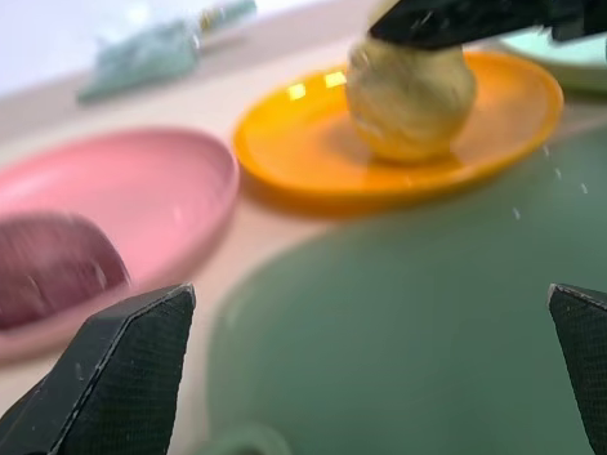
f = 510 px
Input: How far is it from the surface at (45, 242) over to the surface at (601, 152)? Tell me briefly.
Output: Roughly 270 mm in a straight line.
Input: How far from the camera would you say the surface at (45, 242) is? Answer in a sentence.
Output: I'd say 215 mm.
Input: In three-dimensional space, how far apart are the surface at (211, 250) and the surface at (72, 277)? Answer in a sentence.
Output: I get 66 mm.
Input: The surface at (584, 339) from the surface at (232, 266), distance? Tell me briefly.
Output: Looks like 181 mm.
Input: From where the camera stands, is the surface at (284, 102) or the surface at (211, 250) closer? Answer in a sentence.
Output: The surface at (211, 250) is nearer the lens.
